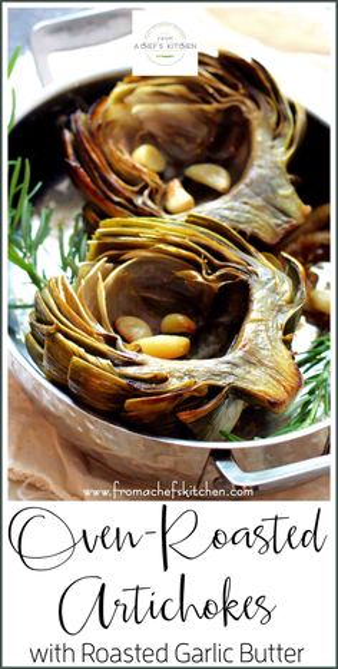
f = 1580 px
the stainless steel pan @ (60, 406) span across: 20.8 cm
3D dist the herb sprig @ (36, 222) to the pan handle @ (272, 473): 16.8 cm
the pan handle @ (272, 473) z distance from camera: 66.9 cm
